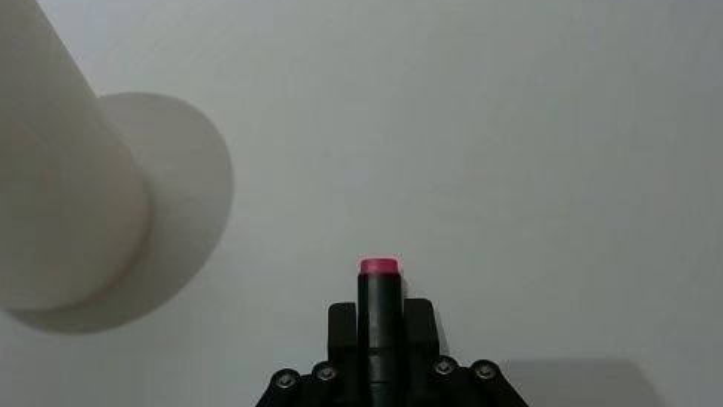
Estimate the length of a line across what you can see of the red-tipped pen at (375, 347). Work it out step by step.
Physical size ~ 1.2 cm
Opposite edges: (360, 348), (404, 346)
Apparent size = sqrt((404 - 360)**2 + (348 - 346)**2) = 44 px
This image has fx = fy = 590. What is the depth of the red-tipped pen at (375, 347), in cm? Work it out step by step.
Depth = focal length * physical size / apparent size = 590 * 1.2 / 44 = 16.1 cm
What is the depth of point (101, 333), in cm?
19.2
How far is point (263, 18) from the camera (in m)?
0.249
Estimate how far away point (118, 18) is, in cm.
25.6
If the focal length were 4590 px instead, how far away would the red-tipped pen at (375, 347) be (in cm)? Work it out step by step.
Depth = focal length * physical size / apparent size = 4590 * 1.2 / 44 = 125.2 cm
